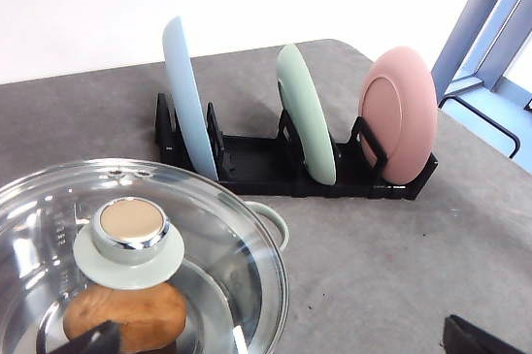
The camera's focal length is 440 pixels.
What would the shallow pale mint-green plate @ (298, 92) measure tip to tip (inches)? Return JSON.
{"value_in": 7.8}
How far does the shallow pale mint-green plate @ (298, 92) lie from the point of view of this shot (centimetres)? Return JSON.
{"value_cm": 54.4}
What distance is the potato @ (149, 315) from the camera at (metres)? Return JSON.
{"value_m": 0.352}
